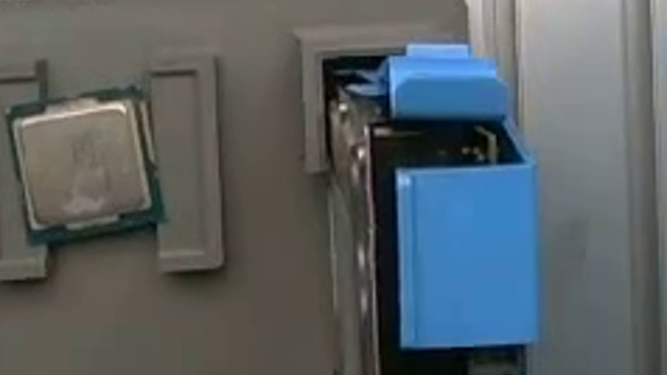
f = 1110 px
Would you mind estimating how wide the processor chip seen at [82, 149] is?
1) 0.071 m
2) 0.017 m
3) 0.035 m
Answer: 3)
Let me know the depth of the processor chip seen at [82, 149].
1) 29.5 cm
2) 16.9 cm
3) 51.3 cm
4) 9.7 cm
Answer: 1)
